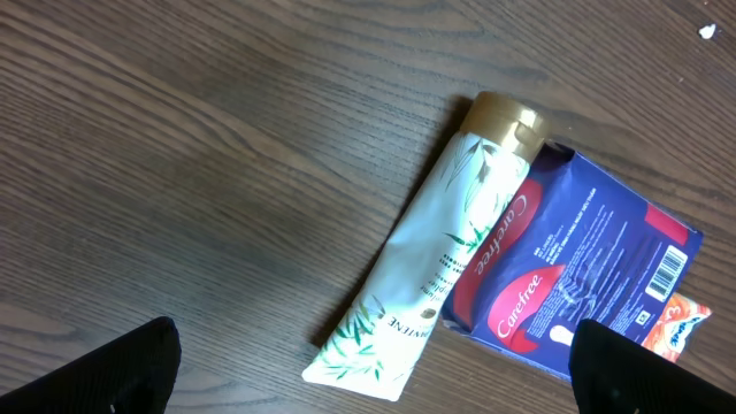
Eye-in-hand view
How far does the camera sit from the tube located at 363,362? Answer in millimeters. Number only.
236

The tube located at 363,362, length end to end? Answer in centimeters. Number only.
20.7

